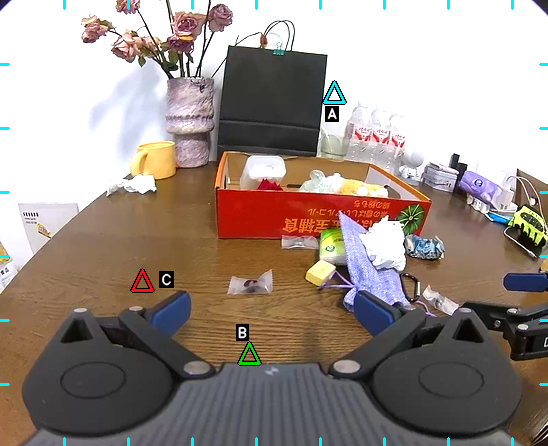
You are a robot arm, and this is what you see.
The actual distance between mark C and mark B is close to one hundred forty-five millimetres.
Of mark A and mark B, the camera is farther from mark A.
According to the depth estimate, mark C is two hundred fifty-two millimetres from the camera.
